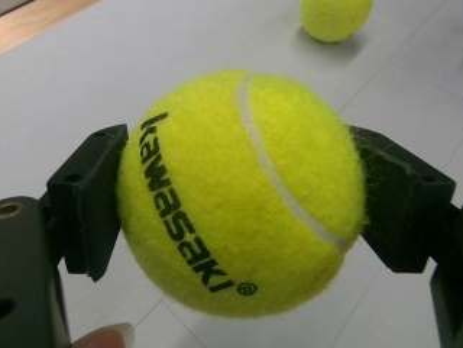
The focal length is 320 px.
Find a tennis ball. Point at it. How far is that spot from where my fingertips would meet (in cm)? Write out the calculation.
Where the fingertips would meet: at (226, 160), depth ≈ 10.8 cm
Tennis ball: at (240, 183), depth ≈ 7.2 cm
Ahead = object depth − fingertip depth = 7.2 − 10.8 = -3.6 cm
Right of the fingertips ≈ 0.2 cm
Down from the fingertips ≈ 0.7 cm
Straight-line distance = √(ahead² + right² + down²) = √((-3.6)² + 0.2² + 0.7²) = 3.7 cm
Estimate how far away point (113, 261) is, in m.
0.207
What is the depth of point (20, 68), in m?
0.311
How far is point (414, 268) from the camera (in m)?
0.085
